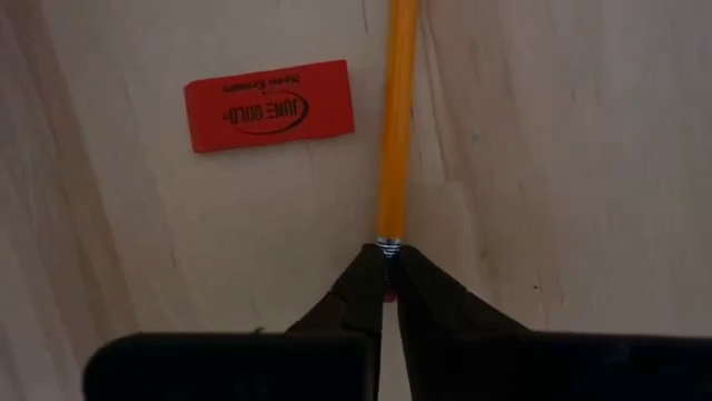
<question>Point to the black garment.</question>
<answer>can't see any black garment</answer>
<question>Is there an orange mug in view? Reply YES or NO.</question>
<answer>NO</answer>
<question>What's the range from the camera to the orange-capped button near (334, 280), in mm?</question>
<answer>not found</answer>
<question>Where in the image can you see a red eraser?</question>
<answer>(269, 105)</answer>
